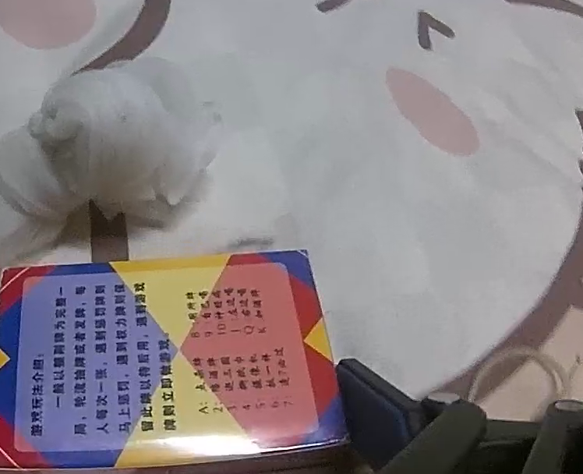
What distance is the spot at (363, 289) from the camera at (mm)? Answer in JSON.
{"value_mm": 184}
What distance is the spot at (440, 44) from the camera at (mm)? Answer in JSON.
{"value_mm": 264}
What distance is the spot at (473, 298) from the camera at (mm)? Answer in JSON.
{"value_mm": 190}
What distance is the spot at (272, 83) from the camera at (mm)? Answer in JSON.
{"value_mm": 225}
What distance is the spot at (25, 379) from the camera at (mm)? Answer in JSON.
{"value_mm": 121}
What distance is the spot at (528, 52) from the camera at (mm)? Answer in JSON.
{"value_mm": 281}
